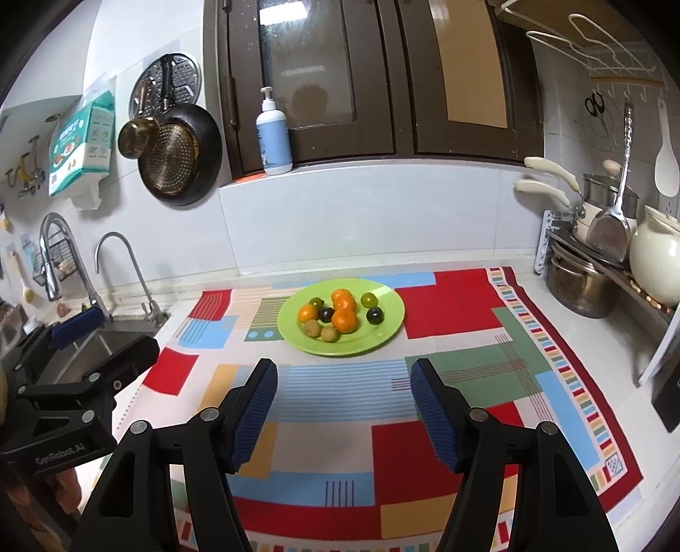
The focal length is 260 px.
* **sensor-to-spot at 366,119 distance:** 45.0 centimetres
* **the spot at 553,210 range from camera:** 42.3 centimetres
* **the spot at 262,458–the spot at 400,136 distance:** 59.6 centimetres
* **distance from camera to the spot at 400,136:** 46.6 centimetres
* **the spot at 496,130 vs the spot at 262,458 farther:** The spot at 496,130
